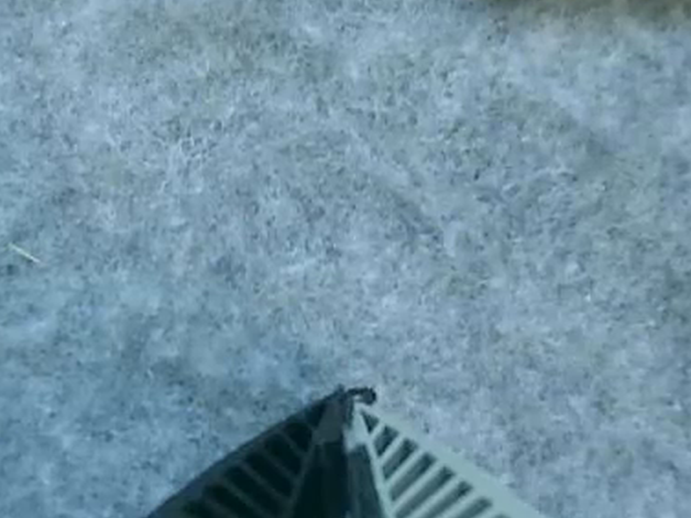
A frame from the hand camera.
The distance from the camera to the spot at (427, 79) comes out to 13.8 cm.
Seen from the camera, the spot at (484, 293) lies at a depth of 13.2 cm.
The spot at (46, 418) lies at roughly 13.5 cm from the camera.
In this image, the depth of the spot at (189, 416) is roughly 13.3 cm.
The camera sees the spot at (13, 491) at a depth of 13.3 cm.
